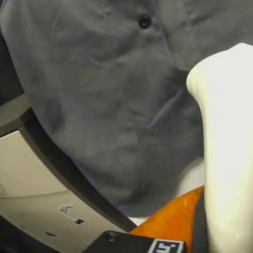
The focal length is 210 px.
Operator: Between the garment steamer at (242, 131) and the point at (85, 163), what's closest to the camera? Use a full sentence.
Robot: Of the garment steamer at (242, 131) and the point at (85, 163), the lower depth value goes to the garment steamer at (242, 131).
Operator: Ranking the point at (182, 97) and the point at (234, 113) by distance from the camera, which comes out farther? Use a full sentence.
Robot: When the point at (182, 97) and the point at (234, 113) are compared by camera distance, the farther is the point at (182, 97).
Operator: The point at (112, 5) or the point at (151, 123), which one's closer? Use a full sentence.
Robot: Of the point at (112, 5) and the point at (151, 123), the one nearer the lens is the point at (112, 5).
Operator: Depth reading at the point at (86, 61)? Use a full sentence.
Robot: The point at (86, 61) appears at a camera distance of 263 mm.
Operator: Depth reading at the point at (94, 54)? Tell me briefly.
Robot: The point at (94, 54) sits 257 mm from the camera.
